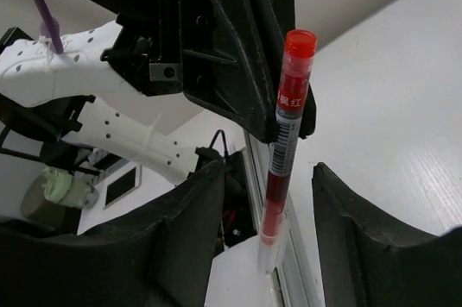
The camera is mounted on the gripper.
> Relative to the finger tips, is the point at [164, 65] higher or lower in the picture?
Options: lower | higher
higher
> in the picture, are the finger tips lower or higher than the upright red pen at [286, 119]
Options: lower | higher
lower
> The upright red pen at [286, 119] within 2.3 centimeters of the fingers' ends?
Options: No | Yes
No
